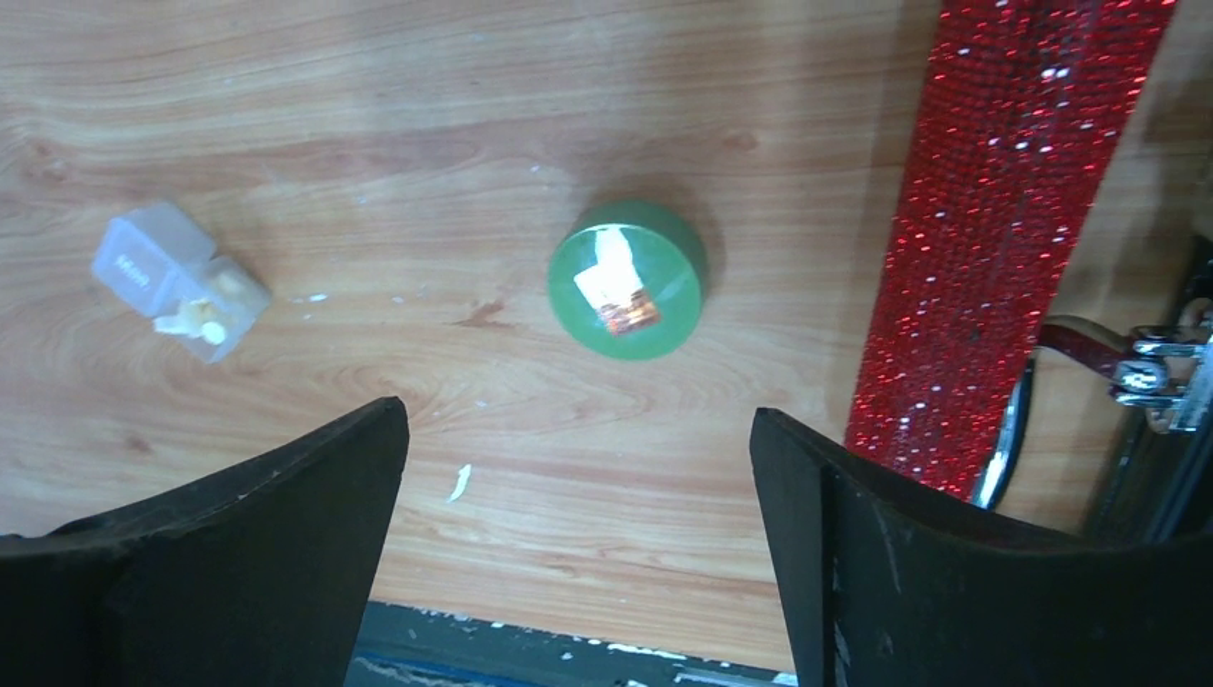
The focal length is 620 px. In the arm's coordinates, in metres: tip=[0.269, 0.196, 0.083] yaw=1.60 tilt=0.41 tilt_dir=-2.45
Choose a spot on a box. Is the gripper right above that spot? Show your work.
Box: pixel (179, 279)
Spot straight below the gripper: (625, 312)
Offset right in the picture ≈ -0.175 m
Offset up in the picture ≈ -0.008 m (as if seen from straight overhead; perspective puts the point's pixel above the landing spot)
Picture right, in the arm's axes = (cos(yaw), sin(yaw)) = (cos(1.60), sin(1.60)) = (-0.029, 1.000)
Picture up, in the arm's axes = (-sin(yaw), cos(yaw)) = (-1.000, -0.029)
Move = offset right · picture right + offset up · picture up = -0.175 · (-0.029, 1.000) + (-0.008) · (-1.000, -0.029) = (0.013, -0.175) m
Goal = tip + move = (0.269, 0.196) + (0.013, -0.175) = (0.282, 0.021) m
Distance to move = √(0.013² + (-0.175)²) = 0.175 m
Lined up (within 0.02 m)? 0.175 ≥ 0.02, so no
